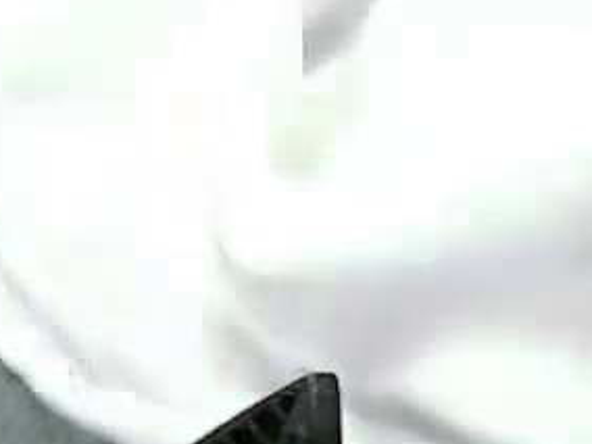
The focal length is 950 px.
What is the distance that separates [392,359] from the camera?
0.169 m

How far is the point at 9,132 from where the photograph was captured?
0.194 metres

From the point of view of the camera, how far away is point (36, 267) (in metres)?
0.186

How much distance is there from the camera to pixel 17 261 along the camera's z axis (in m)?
0.187

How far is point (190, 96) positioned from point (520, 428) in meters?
0.093

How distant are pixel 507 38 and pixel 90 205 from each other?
0.293 feet

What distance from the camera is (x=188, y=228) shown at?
18.7 centimetres

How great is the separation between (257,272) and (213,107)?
40 mm

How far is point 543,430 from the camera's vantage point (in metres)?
0.160

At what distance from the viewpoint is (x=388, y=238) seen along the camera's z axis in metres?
0.170

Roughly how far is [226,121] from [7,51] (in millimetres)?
45

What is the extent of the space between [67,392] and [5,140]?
51mm

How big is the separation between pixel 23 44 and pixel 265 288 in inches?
2.82

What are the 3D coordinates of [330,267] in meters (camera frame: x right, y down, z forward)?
(0.006, 0.008, 0.172)

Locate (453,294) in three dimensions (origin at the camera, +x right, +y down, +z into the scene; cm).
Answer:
(2.8, 1.3, 16.7)

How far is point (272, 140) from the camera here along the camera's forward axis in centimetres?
18.8

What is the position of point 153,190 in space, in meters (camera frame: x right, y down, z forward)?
(-0.028, -0.006, 0.191)

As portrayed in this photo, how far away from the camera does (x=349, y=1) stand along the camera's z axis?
204 millimetres
